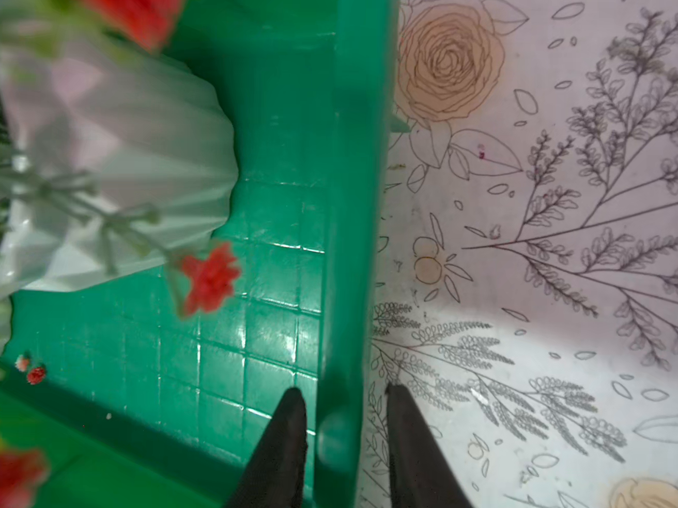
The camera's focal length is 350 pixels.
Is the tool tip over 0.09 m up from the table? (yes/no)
No.
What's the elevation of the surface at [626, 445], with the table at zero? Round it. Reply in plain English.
Measured up from the table, the surface at [626, 445] is at 0.00 m.
